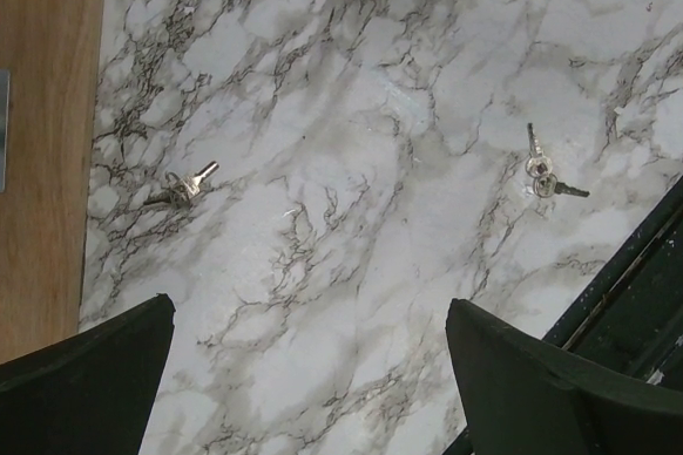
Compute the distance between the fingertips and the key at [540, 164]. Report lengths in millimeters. 298 mm in a straight line.
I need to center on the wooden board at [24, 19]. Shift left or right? Left for the wooden board at [24, 19].
